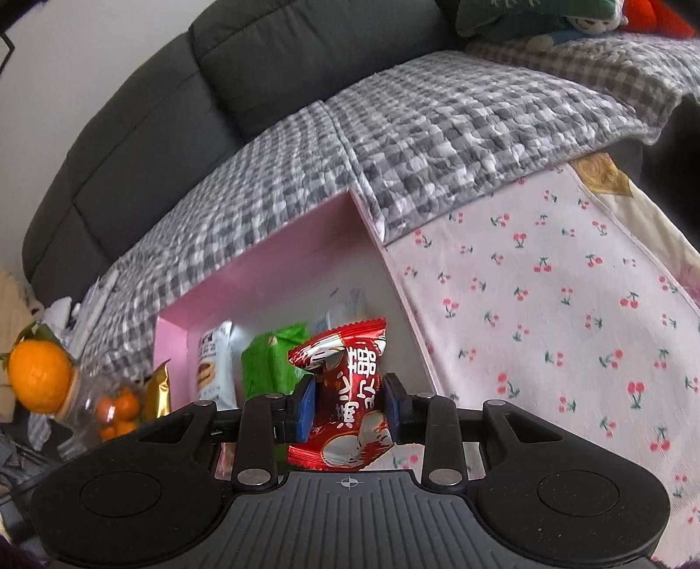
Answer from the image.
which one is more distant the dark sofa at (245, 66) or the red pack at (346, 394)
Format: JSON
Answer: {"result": "dark sofa"}
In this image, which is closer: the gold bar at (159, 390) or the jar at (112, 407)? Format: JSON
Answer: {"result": "gold bar"}
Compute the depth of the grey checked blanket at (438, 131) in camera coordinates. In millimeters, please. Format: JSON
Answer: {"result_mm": 290}
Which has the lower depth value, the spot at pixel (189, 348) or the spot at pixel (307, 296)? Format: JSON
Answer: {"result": "spot at pixel (307, 296)"}
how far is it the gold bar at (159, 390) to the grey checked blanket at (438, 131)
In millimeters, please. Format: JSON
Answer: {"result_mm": 350}
